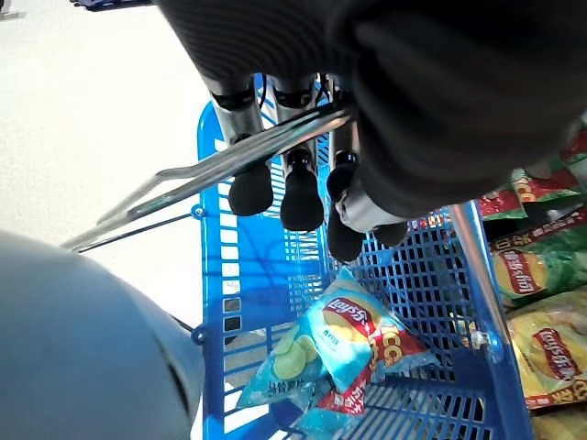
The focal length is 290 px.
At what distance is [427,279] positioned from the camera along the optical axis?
0.37 metres

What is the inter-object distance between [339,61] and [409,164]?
0.03 m

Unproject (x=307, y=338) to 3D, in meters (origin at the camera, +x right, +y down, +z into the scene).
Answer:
(0.009, 0.116, 0.325)

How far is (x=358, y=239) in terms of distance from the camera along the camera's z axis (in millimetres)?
131

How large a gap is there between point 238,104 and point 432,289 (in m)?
0.34

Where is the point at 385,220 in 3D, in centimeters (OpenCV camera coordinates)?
(2.7, -0.5, 9.1)

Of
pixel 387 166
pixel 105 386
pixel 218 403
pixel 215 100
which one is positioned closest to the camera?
pixel 387 166

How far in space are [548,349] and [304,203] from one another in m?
0.47

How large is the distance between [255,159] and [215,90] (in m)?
0.03

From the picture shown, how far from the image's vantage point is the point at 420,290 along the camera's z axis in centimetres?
36.7

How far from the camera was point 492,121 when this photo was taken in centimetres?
4.8

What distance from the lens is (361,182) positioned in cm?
8.5

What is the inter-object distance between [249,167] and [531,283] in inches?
20.73

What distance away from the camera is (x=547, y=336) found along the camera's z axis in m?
0.40

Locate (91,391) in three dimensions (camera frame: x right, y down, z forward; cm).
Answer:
(-10.5, 7.9, 14.5)

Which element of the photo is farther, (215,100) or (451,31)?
(215,100)

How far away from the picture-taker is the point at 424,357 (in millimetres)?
334

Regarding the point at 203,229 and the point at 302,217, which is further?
the point at 203,229

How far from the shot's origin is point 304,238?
0.44 m

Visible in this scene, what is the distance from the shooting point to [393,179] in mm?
66

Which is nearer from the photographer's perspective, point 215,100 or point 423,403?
point 215,100

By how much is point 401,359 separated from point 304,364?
11.0 centimetres

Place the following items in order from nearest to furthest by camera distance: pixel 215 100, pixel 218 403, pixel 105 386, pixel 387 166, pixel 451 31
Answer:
pixel 451 31
pixel 387 166
pixel 215 100
pixel 105 386
pixel 218 403
